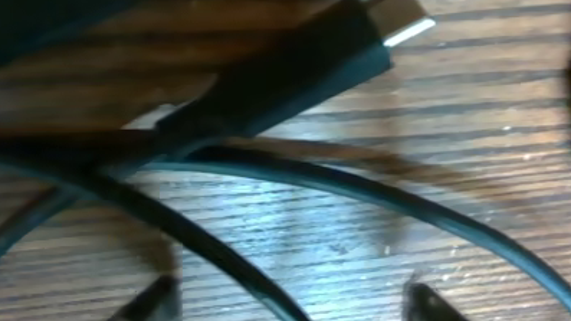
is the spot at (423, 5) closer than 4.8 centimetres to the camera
Nope.
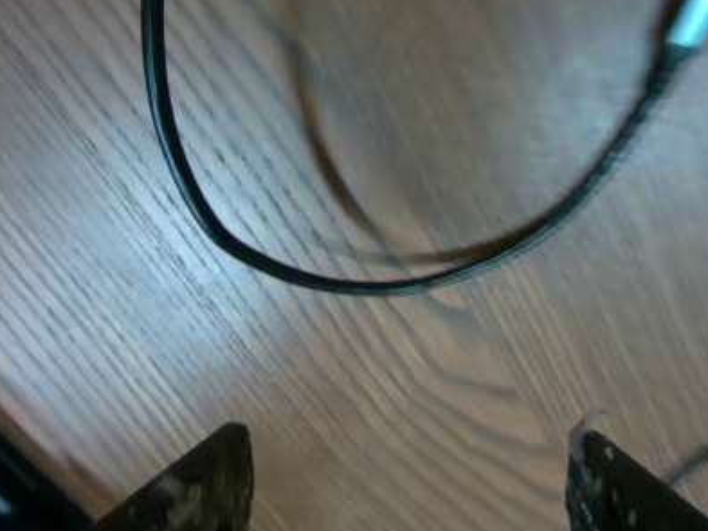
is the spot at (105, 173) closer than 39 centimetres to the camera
Yep.
